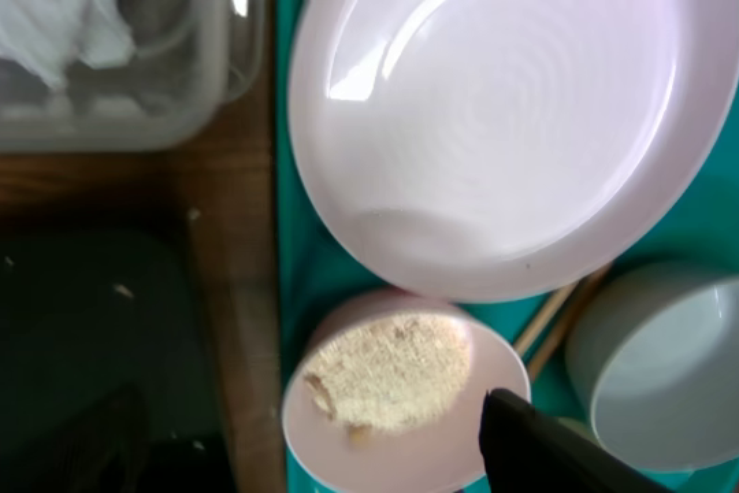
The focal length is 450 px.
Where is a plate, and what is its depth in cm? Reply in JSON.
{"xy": [496, 136], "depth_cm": 20.5}
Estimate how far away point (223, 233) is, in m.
0.225
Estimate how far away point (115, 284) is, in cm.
23.0
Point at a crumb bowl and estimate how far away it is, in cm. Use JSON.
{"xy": [392, 377], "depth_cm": 24.9}
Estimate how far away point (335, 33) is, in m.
0.176
